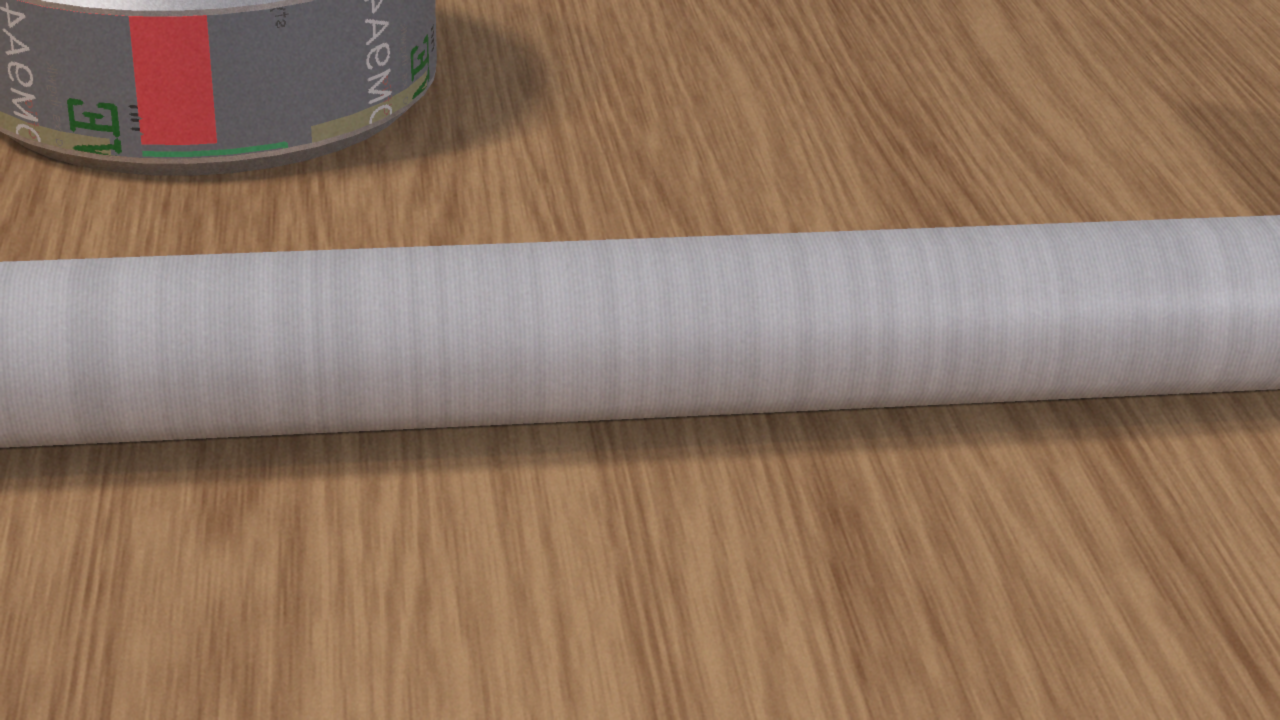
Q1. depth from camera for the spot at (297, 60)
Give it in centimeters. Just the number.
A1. 36.8

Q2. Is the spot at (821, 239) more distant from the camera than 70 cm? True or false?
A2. False.

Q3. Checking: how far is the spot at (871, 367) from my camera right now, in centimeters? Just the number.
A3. 29.6

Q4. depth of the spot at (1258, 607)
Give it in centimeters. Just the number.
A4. 27.0

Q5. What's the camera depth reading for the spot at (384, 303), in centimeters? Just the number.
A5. 28.7

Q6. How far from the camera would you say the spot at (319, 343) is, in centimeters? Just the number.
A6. 28.5

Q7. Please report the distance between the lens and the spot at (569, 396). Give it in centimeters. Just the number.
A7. 29.3

